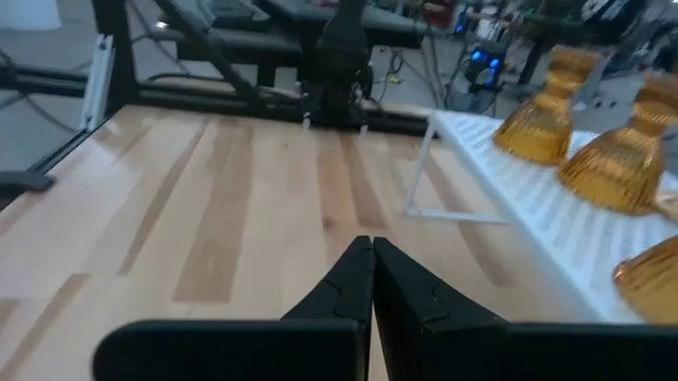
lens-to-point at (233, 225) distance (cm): 37
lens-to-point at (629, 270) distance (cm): 18
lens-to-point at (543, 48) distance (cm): 439
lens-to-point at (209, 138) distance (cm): 52
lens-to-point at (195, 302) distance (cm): 29
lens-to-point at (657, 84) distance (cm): 25
